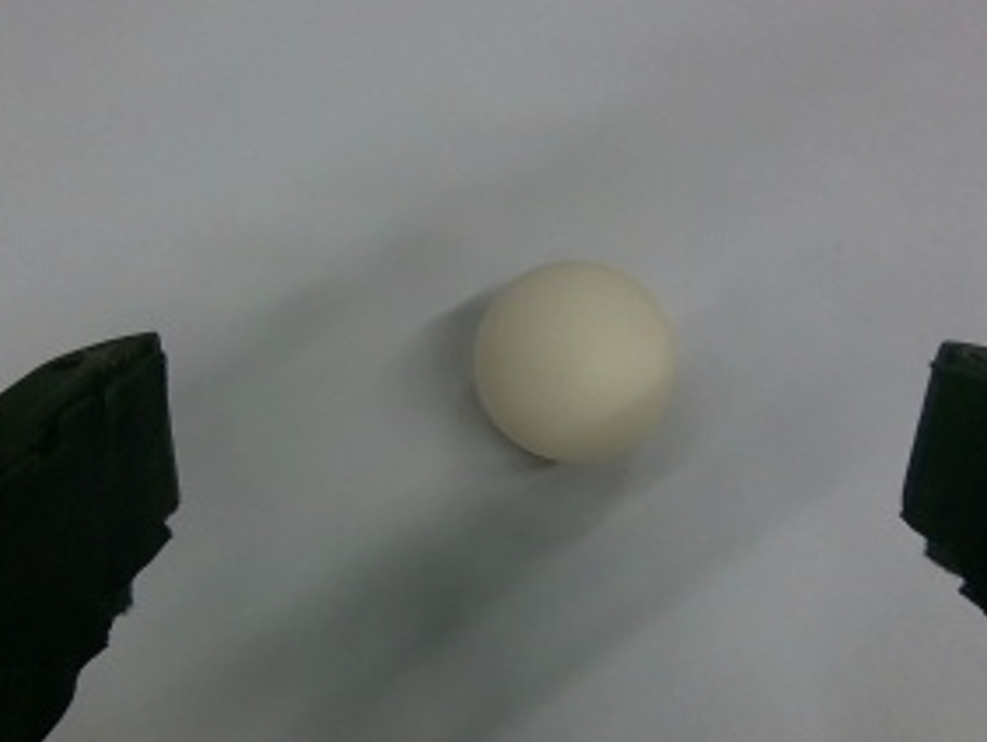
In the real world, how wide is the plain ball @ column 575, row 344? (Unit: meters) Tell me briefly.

The width of the plain ball @ column 575, row 344 is 0.038 meters.

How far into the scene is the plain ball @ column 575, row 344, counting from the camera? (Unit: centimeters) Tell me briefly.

From the viewpoint of this photo, the plain ball @ column 575, row 344 is 13.7 centimeters away.

